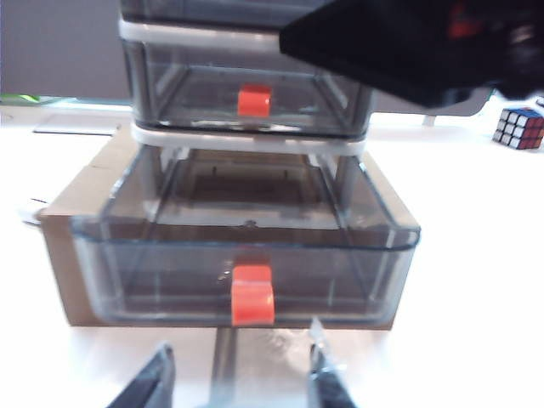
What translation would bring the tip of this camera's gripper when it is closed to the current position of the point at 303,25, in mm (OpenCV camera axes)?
(20, -116, 73)

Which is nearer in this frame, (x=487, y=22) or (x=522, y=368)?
(x=487, y=22)

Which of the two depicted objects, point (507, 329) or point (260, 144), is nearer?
point (260, 144)

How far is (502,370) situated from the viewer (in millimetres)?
279

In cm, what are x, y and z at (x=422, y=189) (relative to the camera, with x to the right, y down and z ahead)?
(20.6, -2.2, 55.5)

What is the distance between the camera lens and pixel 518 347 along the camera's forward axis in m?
0.30

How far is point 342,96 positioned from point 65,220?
0.18 metres

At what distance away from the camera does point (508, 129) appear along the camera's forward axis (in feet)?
2.48

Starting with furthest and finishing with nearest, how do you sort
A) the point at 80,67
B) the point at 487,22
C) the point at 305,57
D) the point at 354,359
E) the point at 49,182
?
the point at 80,67 > the point at 49,182 > the point at 354,359 > the point at 305,57 > the point at 487,22

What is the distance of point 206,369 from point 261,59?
0.648ft

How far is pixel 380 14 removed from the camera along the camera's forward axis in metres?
0.14

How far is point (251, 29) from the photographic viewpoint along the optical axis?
0.606ft

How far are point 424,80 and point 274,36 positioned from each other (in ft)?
0.26

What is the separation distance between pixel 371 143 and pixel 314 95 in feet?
1.79

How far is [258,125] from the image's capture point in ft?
0.69

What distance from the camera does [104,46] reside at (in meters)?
0.64

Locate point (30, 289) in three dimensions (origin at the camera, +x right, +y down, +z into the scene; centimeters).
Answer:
(-19.8, 6.7, 30.8)

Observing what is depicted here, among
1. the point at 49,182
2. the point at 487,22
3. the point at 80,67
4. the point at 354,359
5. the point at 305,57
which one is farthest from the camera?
the point at 80,67

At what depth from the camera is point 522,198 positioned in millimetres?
559

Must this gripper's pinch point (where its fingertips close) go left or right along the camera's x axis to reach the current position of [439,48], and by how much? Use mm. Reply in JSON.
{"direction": "right", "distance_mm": 65}

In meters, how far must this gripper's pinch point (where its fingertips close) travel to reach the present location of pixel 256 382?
0.18

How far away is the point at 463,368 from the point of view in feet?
0.91

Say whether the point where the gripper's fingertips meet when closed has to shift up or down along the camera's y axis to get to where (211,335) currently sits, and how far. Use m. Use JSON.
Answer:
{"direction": "down", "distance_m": 0.058}

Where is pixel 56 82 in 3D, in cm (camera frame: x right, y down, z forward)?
(-38.0, -21.0, 66.2)

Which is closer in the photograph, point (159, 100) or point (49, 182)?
point (159, 100)

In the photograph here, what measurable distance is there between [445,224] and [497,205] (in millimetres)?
117

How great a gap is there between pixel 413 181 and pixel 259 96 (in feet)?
1.42
